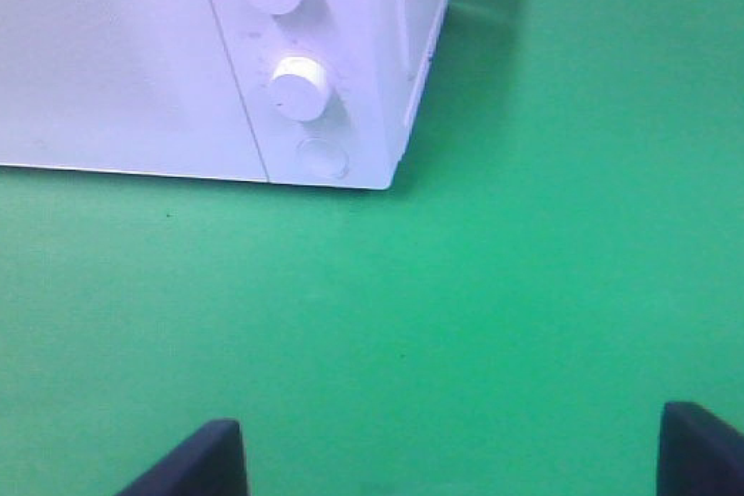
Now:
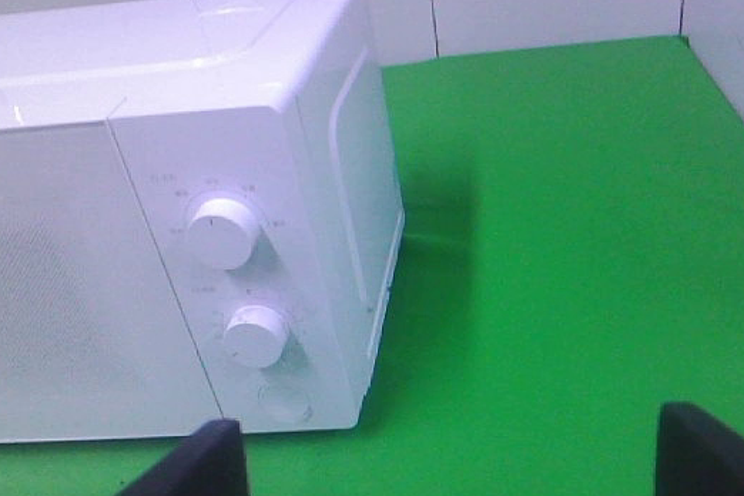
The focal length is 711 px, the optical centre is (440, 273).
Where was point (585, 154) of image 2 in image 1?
out of view
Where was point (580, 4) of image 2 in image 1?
out of view
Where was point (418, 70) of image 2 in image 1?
out of view
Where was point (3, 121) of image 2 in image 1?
out of view
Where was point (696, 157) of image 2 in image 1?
out of view
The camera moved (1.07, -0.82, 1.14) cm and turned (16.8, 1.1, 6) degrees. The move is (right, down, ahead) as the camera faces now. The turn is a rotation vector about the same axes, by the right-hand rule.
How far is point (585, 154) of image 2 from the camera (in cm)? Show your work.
In image 1: out of view, so can't triangulate
Depth by eye ≈ 66.0 cm
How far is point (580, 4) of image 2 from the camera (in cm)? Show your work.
In image 1: out of view, so can't triangulate
Depth by eye ≈ 85.8 cm
